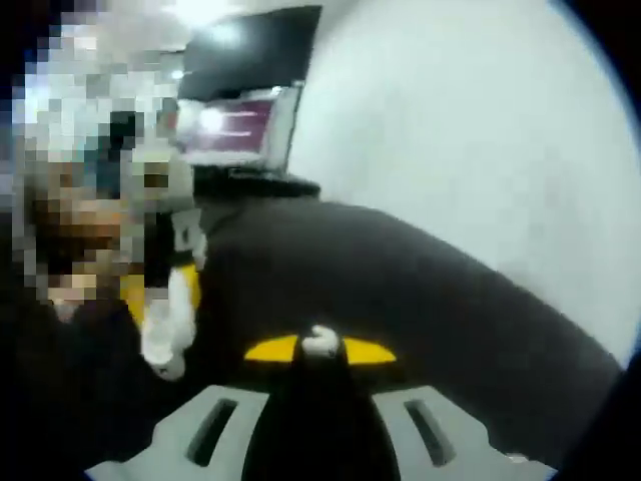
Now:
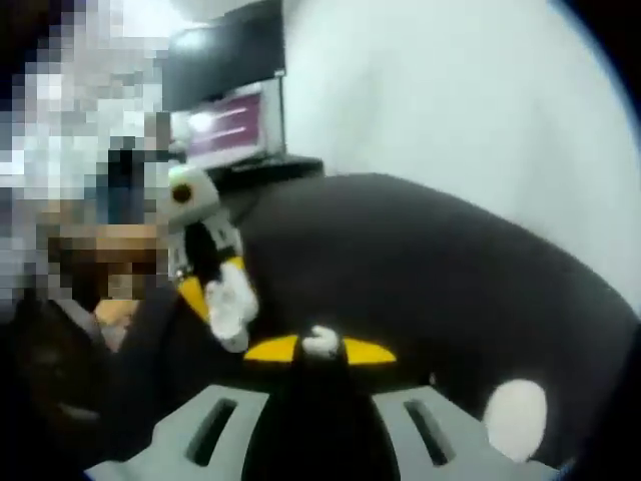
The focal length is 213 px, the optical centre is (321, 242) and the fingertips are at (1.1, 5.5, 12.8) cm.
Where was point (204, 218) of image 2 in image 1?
[173, 213]
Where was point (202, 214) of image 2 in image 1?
[171, 207]
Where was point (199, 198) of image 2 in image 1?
[172, 188]
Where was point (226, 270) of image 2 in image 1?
[173, 279]
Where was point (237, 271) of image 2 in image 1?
[185, 283]
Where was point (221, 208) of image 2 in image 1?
[195, 208]
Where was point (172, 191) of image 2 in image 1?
[144, 172]
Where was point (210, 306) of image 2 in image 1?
[147, 320]
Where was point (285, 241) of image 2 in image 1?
[260, 256]
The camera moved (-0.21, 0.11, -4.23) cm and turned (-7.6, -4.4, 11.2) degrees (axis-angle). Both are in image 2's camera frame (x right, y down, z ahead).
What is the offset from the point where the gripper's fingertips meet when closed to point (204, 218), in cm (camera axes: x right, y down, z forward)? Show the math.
In image 1: (173, 213)
Lens distortion: too large to triangulate
Depth ≈ 22.3 cm
Right of the camera ≈ -13.7 cm
Down from the camera ≈ -2.8 cm
From the fingertips = (right, down, depth) − fingertips = (-13.7, -2.8, 22.3) − (1.1, 5.5, 12.8) = (-14.8, -8.3, 9.5) cm
Is that point where the fingertips would close? no
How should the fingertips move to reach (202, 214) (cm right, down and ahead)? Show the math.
In image 1: (171, 207)
Lens distortion: too large to triangulate
Depth ≈ 21.7 cm
Right of the camera ≈ -13.7 cm
Down from the camera ≈ -3.2 cm
From the fingertips = (right, down, depth) − fingertips = (-13.7, -3.2, 21.7) − (1.1, 5.5, 12.8) = (-14.8, -8.7, 8.9) cm
Is that point where the fingertips would close? no
